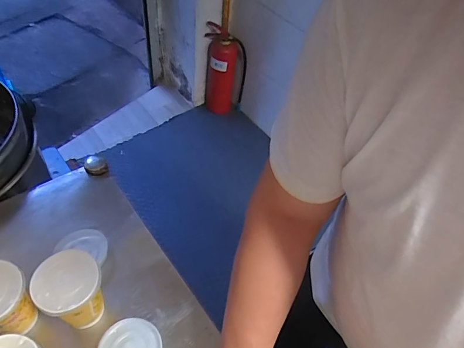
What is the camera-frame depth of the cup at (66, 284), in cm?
47.2
